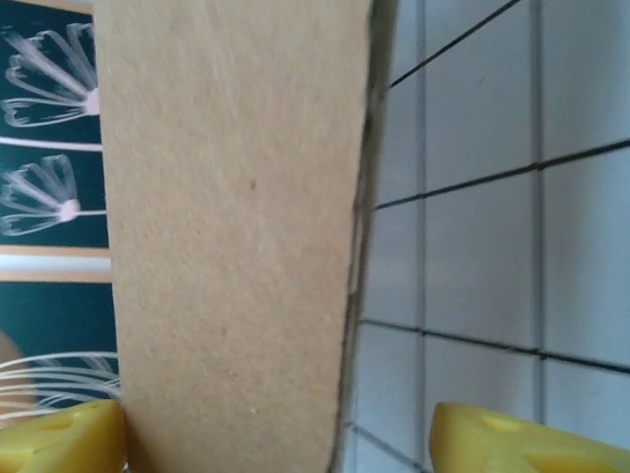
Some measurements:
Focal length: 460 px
According to the camera on the gripper, do we move up or down to point at the cardboard @ (238, 81)?
[A] down
[B] up
-> B
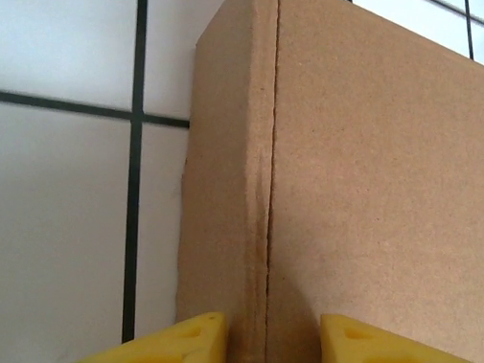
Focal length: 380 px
According to the camera on the gripper, do we move up or down to point at the brown corrugated cardboard box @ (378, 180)?
[A] down
[B] up
-> B
